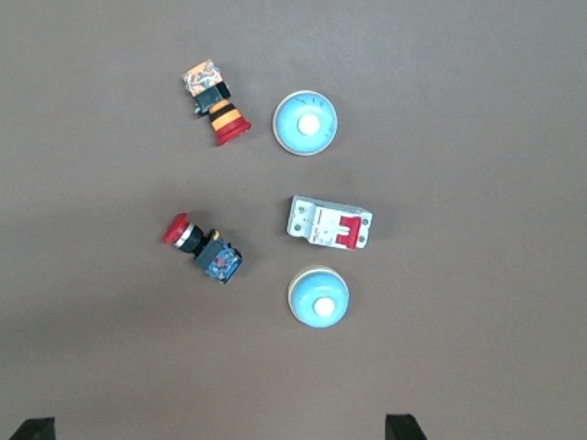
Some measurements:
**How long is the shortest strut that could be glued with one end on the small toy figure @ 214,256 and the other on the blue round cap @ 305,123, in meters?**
0.107

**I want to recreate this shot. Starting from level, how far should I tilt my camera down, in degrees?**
78

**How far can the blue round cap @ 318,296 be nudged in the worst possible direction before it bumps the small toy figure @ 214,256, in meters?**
0.059

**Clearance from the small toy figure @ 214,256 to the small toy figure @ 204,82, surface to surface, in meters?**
0.077

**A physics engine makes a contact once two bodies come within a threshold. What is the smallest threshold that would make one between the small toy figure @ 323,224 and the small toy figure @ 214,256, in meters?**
0.055

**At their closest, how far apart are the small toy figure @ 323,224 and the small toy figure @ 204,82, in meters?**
0.079

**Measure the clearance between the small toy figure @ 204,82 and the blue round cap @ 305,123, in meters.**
0.022

